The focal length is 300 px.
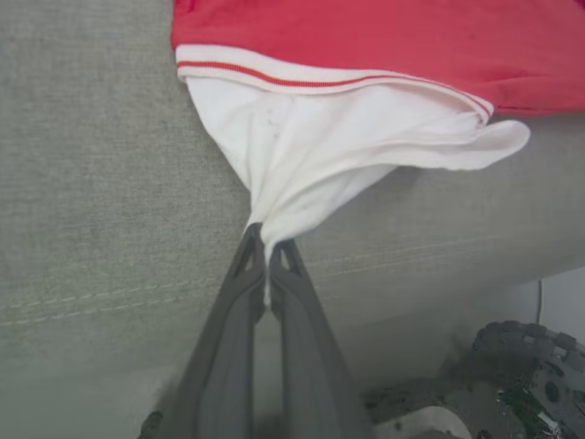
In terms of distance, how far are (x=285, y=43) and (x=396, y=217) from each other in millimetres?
116

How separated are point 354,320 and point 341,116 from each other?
0.13m

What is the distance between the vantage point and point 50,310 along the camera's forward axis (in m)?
0.13

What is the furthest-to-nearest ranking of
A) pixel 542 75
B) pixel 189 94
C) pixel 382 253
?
pixel 542 75 → pixel 382 253 → pixel 189 94

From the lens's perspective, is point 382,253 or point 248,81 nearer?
point 248,81

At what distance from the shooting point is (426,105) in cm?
16.8

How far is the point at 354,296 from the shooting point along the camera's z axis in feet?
0.62

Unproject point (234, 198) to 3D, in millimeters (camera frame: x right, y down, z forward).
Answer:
(-29, -11, 149)

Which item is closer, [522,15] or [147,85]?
[147,85]

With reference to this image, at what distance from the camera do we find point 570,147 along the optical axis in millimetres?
234

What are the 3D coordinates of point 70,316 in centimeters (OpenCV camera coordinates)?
(-10.5, 4.6, 13.5)

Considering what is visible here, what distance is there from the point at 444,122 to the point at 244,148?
0.11 m

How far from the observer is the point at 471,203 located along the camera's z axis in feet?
0.65

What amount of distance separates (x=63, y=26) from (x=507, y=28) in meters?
0.30

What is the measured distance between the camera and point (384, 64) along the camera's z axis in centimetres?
17.1

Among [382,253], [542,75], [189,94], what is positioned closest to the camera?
[189,94]

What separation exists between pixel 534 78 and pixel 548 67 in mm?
35

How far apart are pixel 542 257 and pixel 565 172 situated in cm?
6.9

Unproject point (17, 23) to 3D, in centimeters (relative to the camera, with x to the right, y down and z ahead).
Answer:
(-13.1, -9.3, 12.6)

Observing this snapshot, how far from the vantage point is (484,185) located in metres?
0.20

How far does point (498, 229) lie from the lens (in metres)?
0.21

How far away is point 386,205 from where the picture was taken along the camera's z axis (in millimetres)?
177
